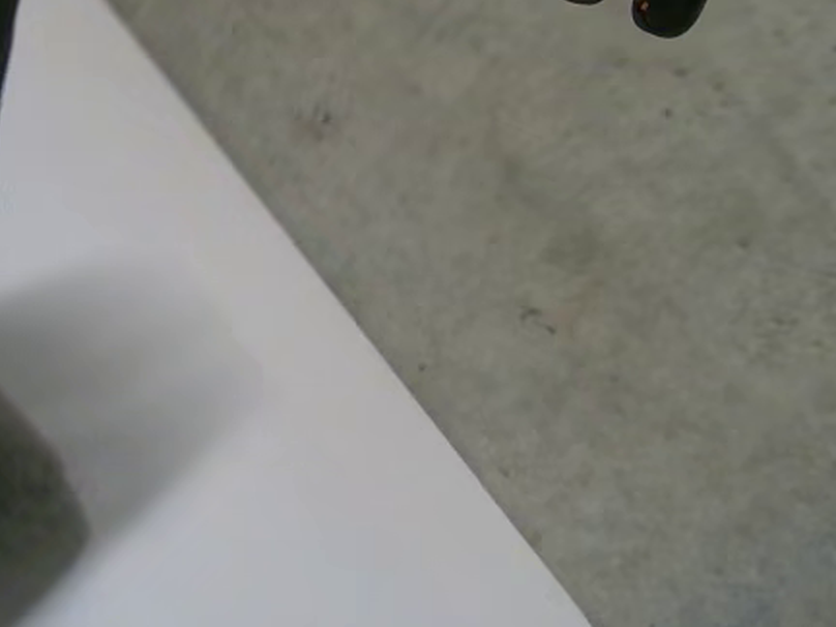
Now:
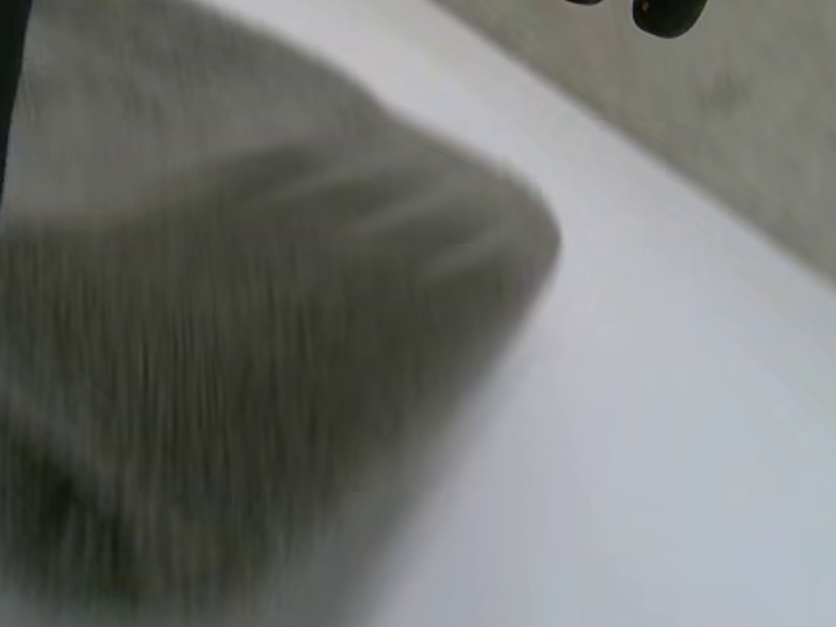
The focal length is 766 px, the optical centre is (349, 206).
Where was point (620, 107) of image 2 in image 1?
[232, 166]
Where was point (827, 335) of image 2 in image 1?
[310, 463]
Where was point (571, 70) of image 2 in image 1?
[194, 113]
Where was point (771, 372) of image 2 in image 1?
[190, 508]
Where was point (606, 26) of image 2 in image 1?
[238, 77]
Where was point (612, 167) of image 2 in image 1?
[158, 227]
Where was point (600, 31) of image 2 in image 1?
[231, 81]
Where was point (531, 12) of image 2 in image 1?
[168, 39]
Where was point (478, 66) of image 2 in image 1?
[47, 73]
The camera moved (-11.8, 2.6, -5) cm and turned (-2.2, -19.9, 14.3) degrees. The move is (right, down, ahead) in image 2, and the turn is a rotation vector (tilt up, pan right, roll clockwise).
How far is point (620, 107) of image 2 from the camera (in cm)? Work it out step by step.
In image 1: (232, 166)
Lens distortion: small
With the camera's turn undone = (232, 166) rotated by (2.2, 19.9, -14.3) degrees = (488, 133)
Disparity in x = 488 - 620 = -132 px
Pixels from centre = 488 - 349 = 139 px
Depth = (focal length * move right - pixels from centre * move ahead) / disparity = (766 * (-11.8) - 139 * (-5)) / (-132) = (-9038.8 - (-695)) / (-132) = -8343.8 / (-132) = 63.2 cm
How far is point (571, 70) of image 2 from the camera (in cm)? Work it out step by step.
In image 1: (194, 113)
Lens distortion: small
With the camera's turn undone = (194, 113) rotated by (2.2, 19.9, -14.3) degrees = (438, 92)
Disparity in x = 438 - 571 = -133 px
Pixels from centre = 438 - 349 = 89 px
Depth = (focal length * move right - pixels from centre * move ahead) / disparity = (766 * (-11.8) - 89 * (-5)) / (-133) = (-9038.8 - (-445)) / (-133) = -8593.8 / (-133) = 64.6 cm
